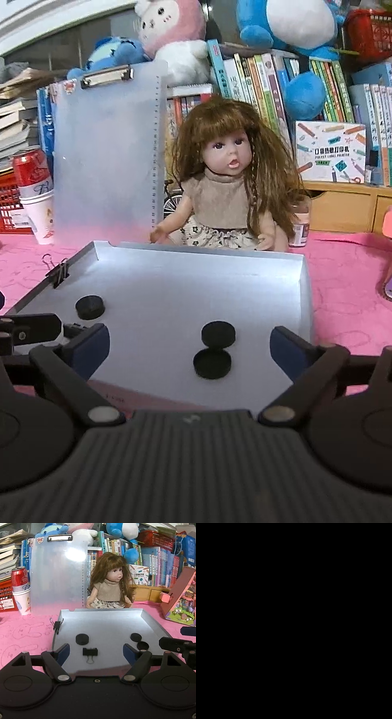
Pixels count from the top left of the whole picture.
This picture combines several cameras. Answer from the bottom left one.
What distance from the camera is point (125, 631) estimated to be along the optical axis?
33.3 centimetres

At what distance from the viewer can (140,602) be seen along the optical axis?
0.543m

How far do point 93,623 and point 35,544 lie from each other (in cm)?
38.5

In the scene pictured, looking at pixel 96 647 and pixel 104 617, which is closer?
pixel 96 647

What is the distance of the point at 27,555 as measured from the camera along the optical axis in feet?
1.056

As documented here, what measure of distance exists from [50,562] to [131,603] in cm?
35.2

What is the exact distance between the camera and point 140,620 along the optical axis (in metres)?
0.393

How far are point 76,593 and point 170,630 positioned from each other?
0.381 meters

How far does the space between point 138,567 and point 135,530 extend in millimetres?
217

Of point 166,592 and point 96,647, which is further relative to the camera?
point 166,592

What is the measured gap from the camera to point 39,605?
0.386m

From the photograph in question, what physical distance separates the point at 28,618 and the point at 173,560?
0.817 metres

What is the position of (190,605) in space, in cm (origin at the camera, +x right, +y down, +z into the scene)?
(40.2, -6.3, 36.5)

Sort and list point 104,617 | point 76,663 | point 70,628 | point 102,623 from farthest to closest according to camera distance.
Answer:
1. point 104,617
2. point 102,623
3. point 70,628
4. point 76,663

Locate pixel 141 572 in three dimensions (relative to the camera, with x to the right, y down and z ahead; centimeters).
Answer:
(21.7, -24.0, 48.8)

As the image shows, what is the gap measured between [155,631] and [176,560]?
53.8 cm

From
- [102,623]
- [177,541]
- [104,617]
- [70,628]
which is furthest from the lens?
[177,541]

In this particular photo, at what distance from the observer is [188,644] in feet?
0.340

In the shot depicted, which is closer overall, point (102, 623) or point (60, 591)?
point (102, 623)

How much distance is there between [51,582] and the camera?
0.378 meters

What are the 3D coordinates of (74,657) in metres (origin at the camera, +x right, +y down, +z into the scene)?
(-0.052, 0.080, 0.236)

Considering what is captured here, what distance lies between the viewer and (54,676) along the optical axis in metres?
0.060

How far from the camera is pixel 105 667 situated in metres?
0.223
